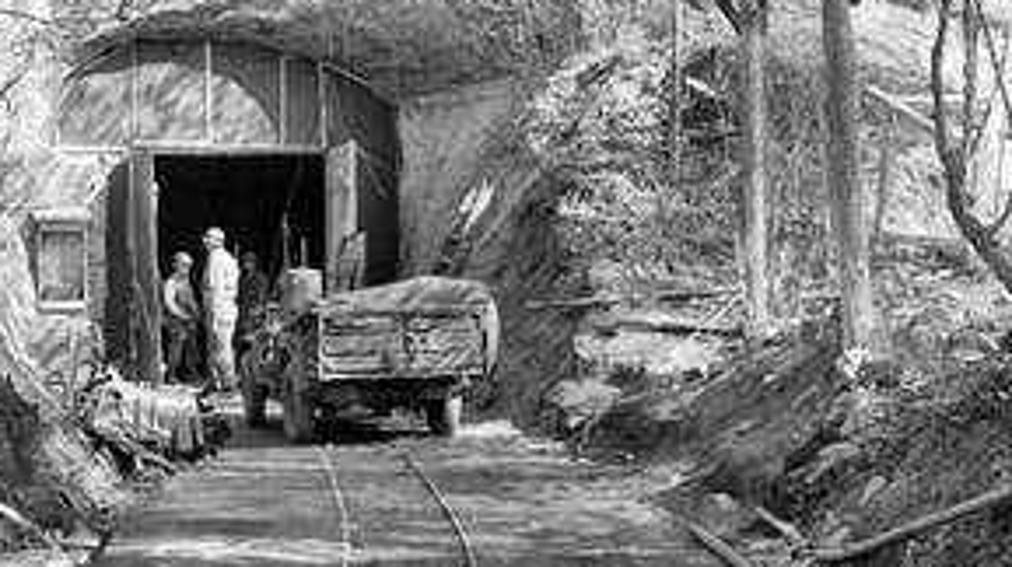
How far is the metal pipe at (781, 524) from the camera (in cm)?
1027.7
